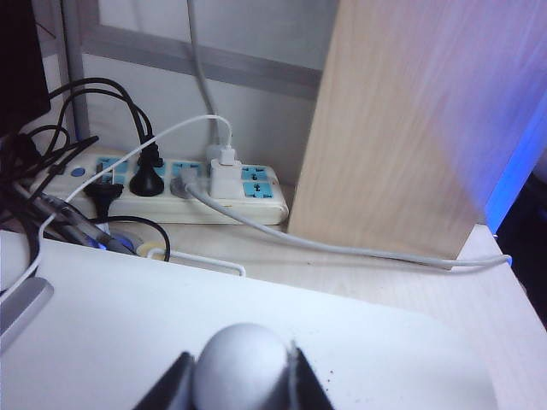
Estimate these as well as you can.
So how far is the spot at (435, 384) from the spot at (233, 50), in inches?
I get 16.5 in.
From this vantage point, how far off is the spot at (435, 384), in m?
Its depth is about 0.261 m.
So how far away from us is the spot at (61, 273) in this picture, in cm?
The camera is 28.1 cm from the spot at (61, 273).
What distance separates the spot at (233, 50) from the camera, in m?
Close to 0.487 m.
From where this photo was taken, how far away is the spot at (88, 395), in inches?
8.5 in.
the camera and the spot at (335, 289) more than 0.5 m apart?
nope
